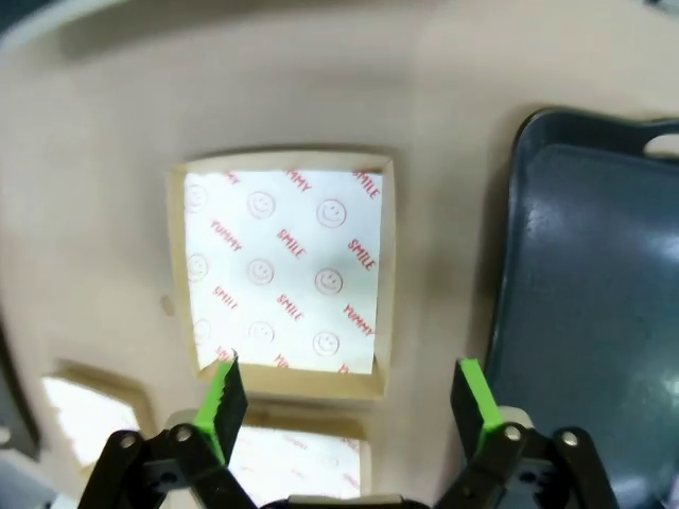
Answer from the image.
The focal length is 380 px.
Q: Is it more than 0.1 m from the camera to the empty paper-lined box seen at (281, 266)? (yes/no)
A: Yes.
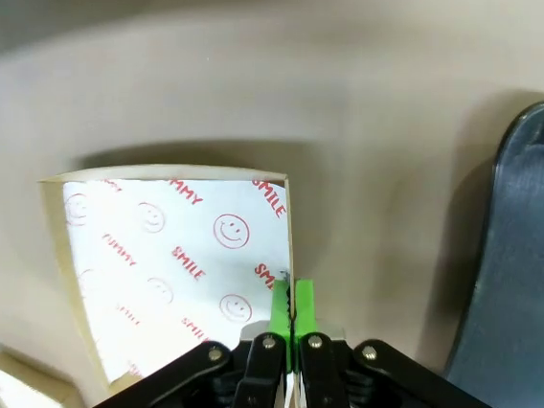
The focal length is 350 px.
Q: Is it more than 0.4 m from the camera to the empty lined box seen at (170, 257)? (yes/no)
A: No.
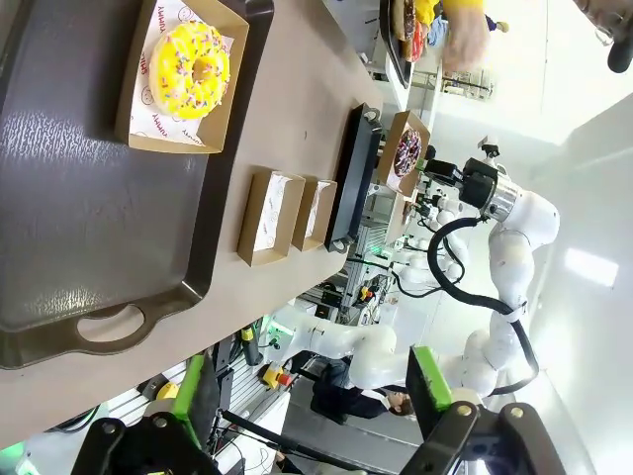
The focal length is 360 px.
Q: Is it more than 0.5 m from the camera to the spot at (91, 356)? (yes/no)
A: No.
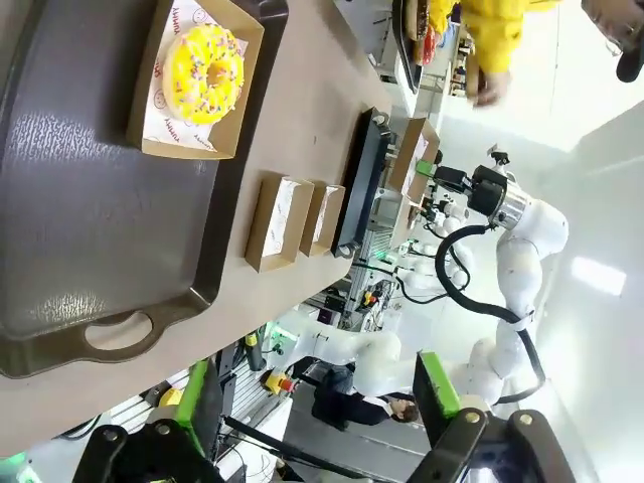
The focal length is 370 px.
Q: Is it more than 0.7 m from the camera to the box seen at (244, 85)? (yes/no)
A: No.
